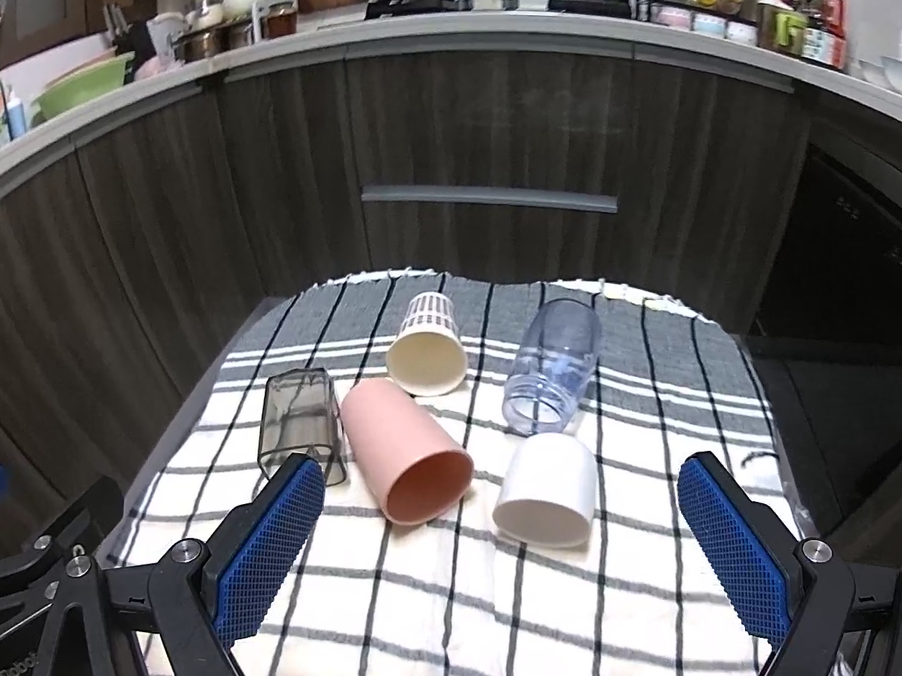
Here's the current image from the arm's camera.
| the white cup at x=548, y=498 real width | 2.4 inches. |
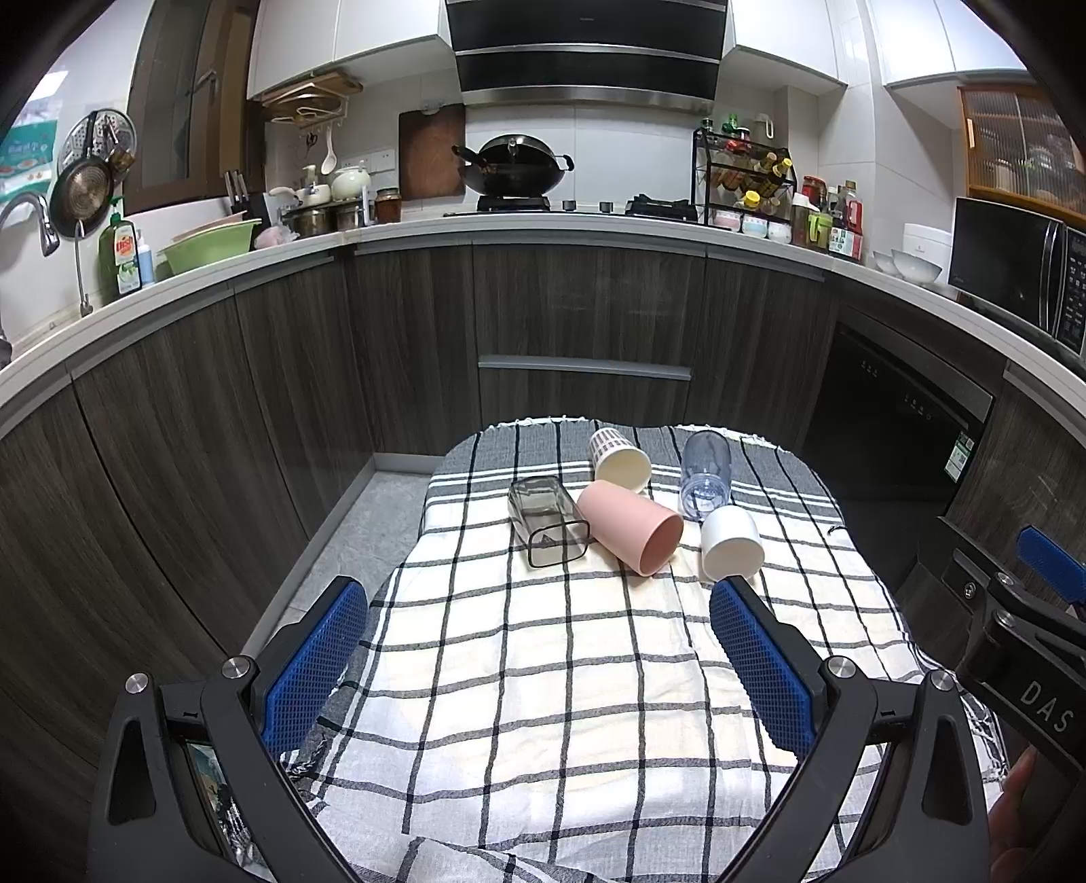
| the pink cup at x=643, y=534 real width | 2.6 inches. |
